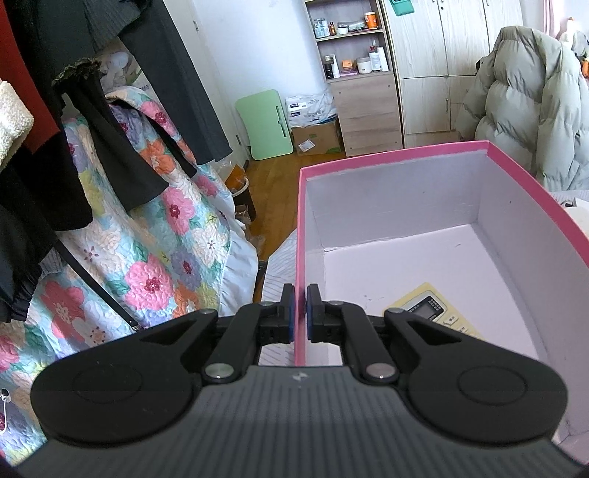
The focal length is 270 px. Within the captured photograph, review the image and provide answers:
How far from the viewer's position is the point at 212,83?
6.156ft

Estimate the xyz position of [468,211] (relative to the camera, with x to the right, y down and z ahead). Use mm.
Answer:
(200, -18, 276)

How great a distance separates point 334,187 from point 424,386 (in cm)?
23.0

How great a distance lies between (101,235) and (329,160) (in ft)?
5.84

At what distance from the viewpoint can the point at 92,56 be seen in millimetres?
447

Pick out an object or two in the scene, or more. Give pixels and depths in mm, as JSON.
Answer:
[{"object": "pink box", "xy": [405, 154], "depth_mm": 241}, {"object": "cream remote", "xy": [431, 309], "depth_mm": 209}, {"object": "floral quilt", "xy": [155, 257], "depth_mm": 670}]

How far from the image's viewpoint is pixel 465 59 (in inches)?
53.40

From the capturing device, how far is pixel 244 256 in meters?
1.12

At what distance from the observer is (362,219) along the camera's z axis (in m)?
0.29

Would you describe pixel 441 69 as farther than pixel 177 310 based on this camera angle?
Yes

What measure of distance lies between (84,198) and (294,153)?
206.9 centimetres

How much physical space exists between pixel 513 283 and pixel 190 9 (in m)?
2.43

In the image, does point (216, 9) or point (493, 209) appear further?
point (216, 9)

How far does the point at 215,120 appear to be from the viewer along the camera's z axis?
76.5 cm

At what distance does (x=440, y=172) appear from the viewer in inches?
9.76

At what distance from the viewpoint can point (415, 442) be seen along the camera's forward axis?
3.6 cm

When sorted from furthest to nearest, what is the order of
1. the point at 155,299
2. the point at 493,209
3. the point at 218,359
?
the point at 155,299 → the point at 493,209 → the point at 218,359

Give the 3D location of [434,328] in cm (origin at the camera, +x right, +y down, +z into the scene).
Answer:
(4.2, 3.1, 7.3)
